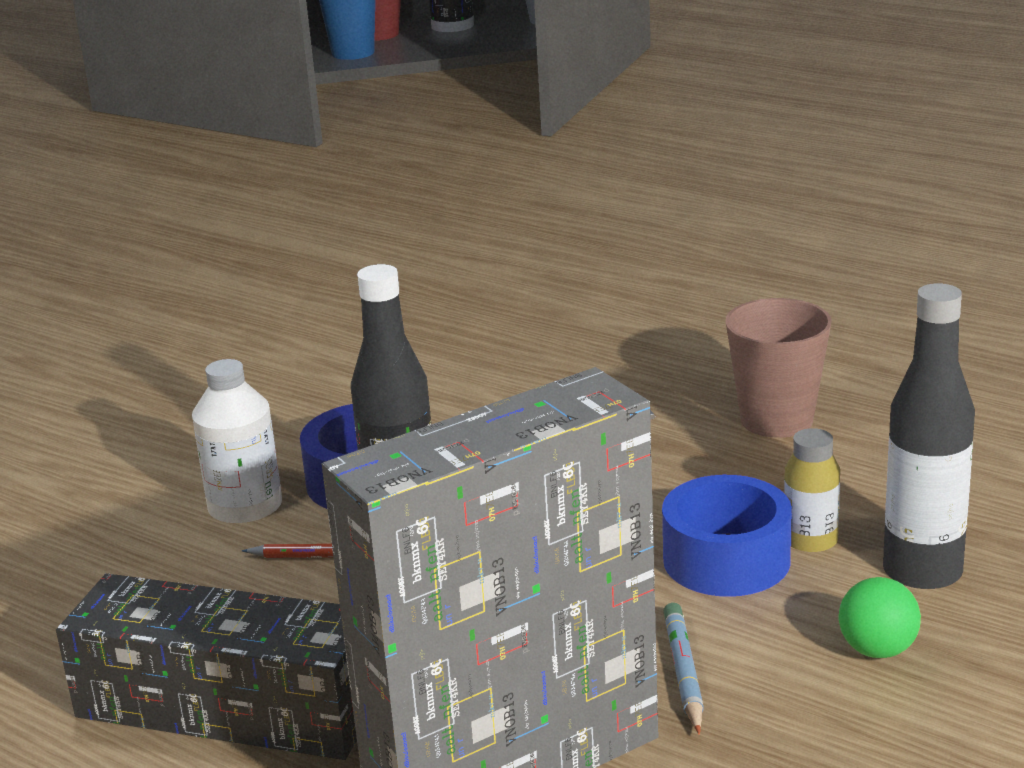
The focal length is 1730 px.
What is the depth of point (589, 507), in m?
1.052
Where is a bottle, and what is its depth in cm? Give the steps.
Pixel: (813, 491)
Edges: (812, 428), (812, 551)
Size in pixels = 551 - 428 = 123 px
True size ~ 9.7 cm
Depth = focal length * true size / size in pixels = 1730 * 9.7 / 123 = 136.4 cm
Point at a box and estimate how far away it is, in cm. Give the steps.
Pixel: (502, 583)
Edges: (336, 574), (653, 566)
Size in pixels = sqrt((653 - 336)**2 + (574 - 566)**2) = 317 px
True size ~ 20.6 cm
Depth = focal length * true size / size in pixels = 1730 * 20.6 / 317 = 112.4 cm
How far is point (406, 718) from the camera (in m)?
1.035
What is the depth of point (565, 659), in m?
1.090
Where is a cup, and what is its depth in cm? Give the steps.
Pixel: (777, 367)
Edges: (734, 374), (823, 360)
Size in pixels = sqrt((823 - 734)**2 + (374 - 360)**2) = 90 px
True size ~ 7.6 cm
Depth = focal length * true size / size in pixels = 1730 * 7.6 / 90 = 146.1 cm
